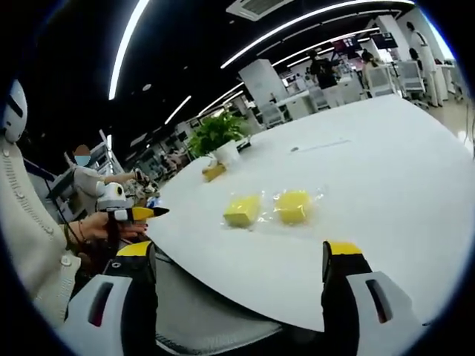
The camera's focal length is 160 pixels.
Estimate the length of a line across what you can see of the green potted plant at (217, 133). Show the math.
Real size ≈ 28.1 cm
Endpoints: (210, 154), (226, 111)
Size in the image = √((226 - 210)² + (154 - 111)²) = 46 px
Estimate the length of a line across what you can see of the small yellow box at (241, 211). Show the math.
Real size ≈ 9.1 cm
Endpoints: (225, 211), (258, 211)
Size in the image = 258 - 225 = 33 px
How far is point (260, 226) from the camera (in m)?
0.37
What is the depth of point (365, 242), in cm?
17.5
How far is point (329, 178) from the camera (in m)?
0.37
